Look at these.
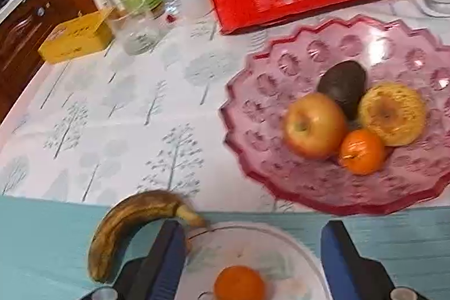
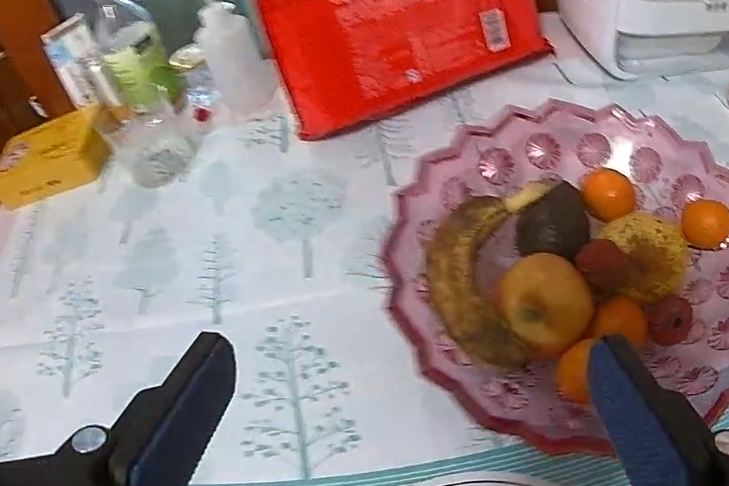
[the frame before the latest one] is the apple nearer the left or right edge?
right
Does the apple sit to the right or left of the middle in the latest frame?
right
